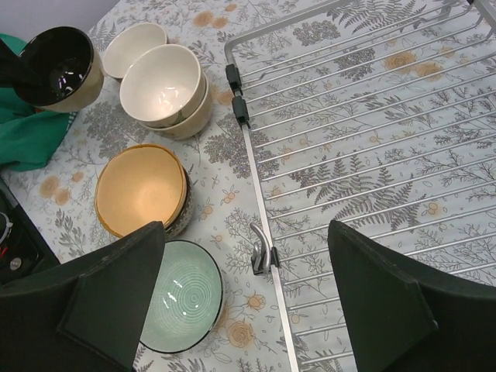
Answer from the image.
the glossy tan bowl at (142, 186) offset from the fingertips along pointing direction:
18 cm
forward gripper travel left to the rack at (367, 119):
24 cm
gripper lateral delta to the rack:
right: 16 cm
lateral correction for the glossy tan bowl at (142, 186):
left
